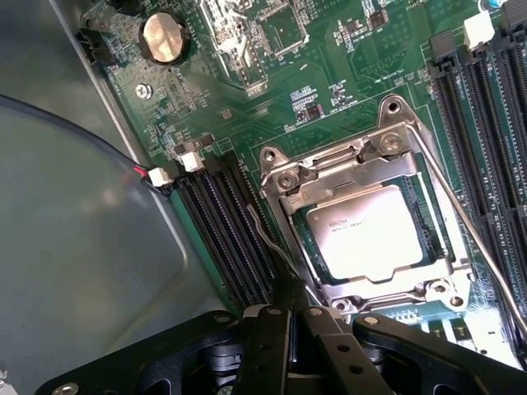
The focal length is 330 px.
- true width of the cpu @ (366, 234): 1.7 inches
